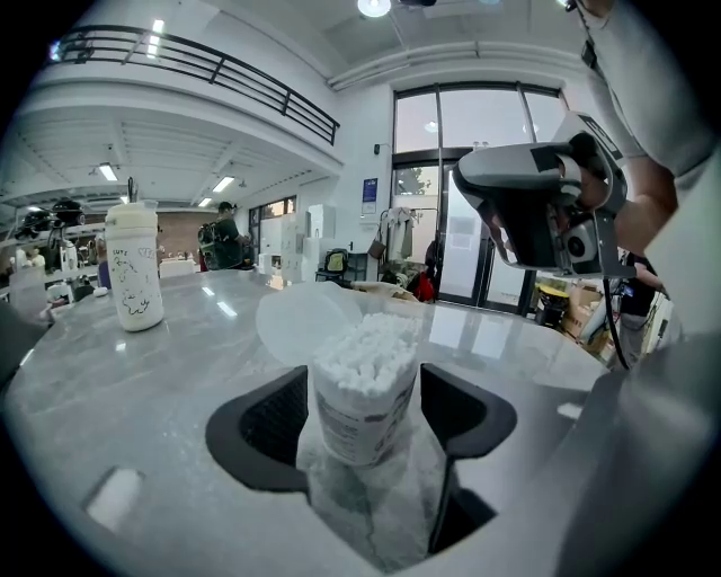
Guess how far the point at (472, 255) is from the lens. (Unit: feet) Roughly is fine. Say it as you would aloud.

eight feet

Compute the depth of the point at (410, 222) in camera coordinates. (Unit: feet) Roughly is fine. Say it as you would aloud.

eight feet

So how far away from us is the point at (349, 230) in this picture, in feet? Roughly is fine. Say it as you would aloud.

eleven feet

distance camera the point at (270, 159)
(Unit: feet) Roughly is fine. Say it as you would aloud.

nine feet

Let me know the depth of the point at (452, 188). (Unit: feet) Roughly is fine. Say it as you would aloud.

eight feet

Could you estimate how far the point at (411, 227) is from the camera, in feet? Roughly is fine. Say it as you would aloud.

eight feet

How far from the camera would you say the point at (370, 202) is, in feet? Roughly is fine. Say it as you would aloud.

ten feet

